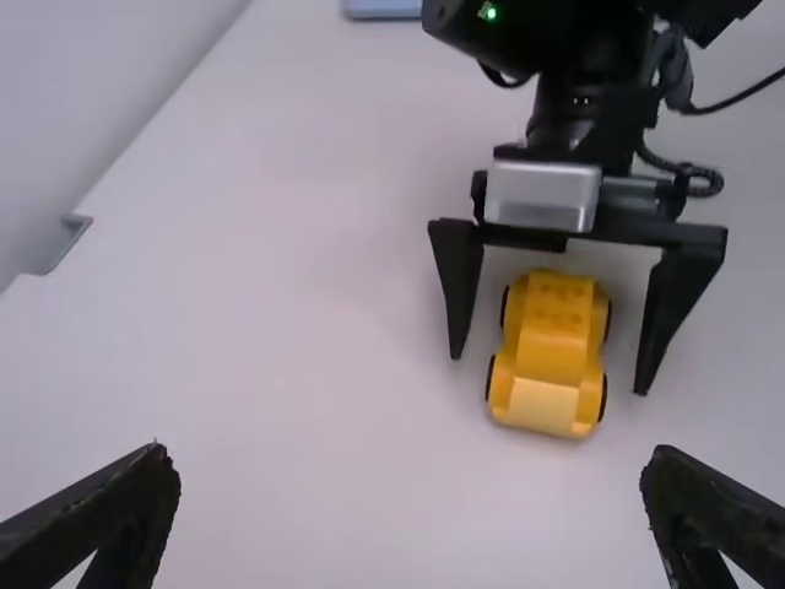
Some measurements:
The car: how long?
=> Approximately 8.6 centimetres.
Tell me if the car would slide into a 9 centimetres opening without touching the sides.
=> Yep.
